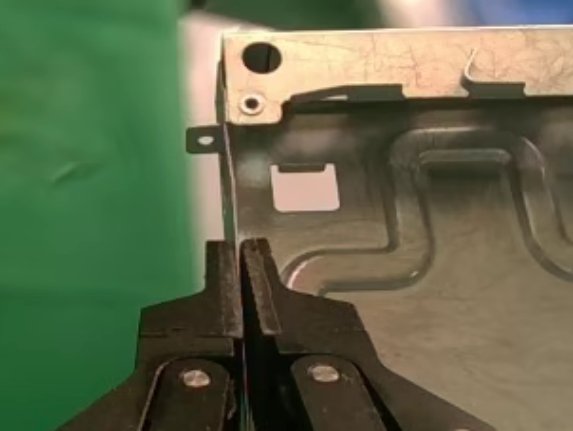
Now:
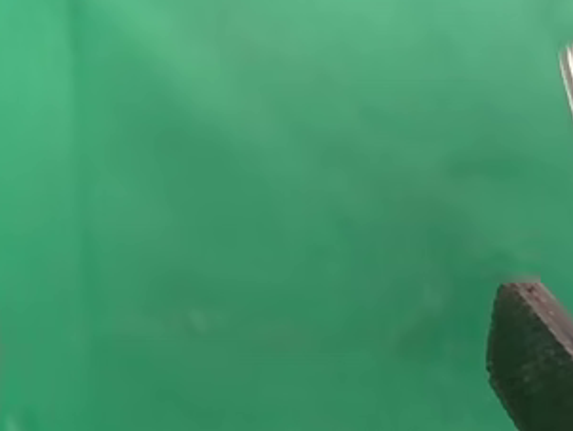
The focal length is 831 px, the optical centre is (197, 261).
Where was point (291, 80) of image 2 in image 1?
out of view
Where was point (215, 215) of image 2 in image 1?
out of view
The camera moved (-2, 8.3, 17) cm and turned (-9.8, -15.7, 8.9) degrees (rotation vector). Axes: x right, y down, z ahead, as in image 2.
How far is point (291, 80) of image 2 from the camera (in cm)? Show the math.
In image 1: out of view, so can't triangulate
Depth by eye: about 38.3 cm
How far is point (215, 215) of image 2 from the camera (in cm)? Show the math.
In image 1: out of view, so can't triangulate
Depth by eye: about 35.7 cm
